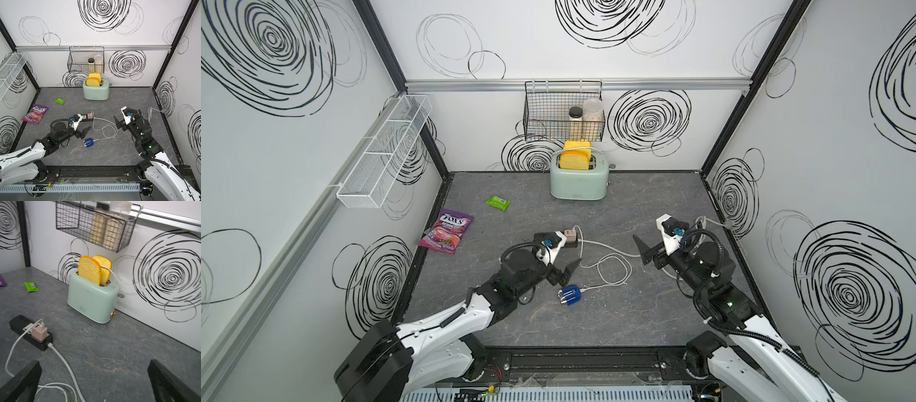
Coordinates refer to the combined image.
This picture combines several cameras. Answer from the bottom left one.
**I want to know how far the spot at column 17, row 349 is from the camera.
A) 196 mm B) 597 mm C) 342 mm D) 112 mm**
C

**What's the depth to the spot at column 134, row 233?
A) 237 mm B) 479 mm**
B

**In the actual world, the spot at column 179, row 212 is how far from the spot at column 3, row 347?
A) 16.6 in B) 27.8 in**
B

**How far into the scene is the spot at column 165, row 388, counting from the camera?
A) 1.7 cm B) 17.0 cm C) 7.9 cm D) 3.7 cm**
C

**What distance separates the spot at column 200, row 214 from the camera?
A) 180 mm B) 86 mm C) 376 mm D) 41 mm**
C

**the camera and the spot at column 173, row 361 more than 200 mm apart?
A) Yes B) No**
A

